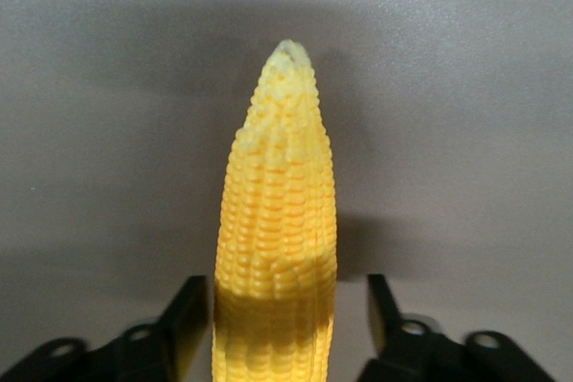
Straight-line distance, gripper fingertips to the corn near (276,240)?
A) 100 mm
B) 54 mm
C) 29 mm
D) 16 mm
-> B)
